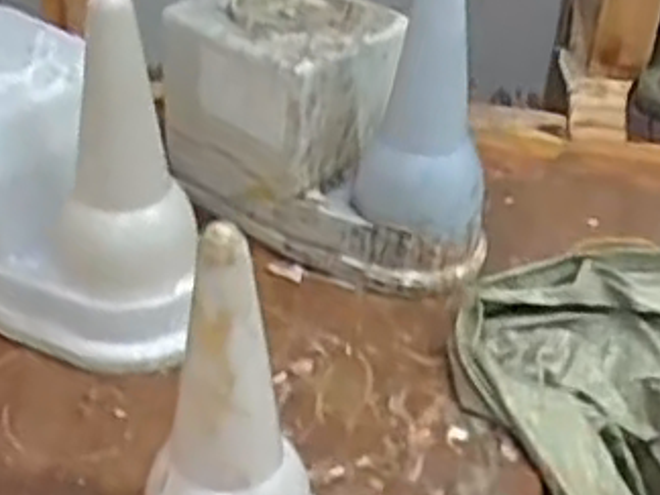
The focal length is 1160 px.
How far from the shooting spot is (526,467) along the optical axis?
0.524m

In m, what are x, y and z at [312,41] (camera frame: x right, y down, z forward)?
(-0.009, -0.109, 0.622)

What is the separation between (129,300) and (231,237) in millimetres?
164

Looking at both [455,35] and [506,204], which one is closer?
[455,35]

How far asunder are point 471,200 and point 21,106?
23.6 cm

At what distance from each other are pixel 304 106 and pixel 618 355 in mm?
209

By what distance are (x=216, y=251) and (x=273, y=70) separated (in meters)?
0.216

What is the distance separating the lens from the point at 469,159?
614 millimetres

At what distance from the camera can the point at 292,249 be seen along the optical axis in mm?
652

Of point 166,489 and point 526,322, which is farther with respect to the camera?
point 526,322

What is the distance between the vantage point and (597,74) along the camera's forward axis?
2.803 ft

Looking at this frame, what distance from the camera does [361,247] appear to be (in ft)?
2.066

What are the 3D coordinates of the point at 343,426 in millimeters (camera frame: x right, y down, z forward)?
(6, 84, 543)

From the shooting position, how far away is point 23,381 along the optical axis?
0.562 meters

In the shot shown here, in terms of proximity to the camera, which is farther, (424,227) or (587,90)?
(587,90)

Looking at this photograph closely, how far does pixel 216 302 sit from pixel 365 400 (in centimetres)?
16.2

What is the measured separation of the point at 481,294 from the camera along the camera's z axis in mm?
597

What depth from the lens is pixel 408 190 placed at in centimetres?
62.3

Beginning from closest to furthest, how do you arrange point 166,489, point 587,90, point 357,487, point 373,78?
1. point 166,489
2. point 357,487
3. point 373,78
4. point 587,90

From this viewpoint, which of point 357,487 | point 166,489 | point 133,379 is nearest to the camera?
point 166,489

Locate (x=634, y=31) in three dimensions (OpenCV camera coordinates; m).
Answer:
(0.217, -0.154, 0.831)

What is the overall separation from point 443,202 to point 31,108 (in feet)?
0.715

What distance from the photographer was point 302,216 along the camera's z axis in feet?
2.107
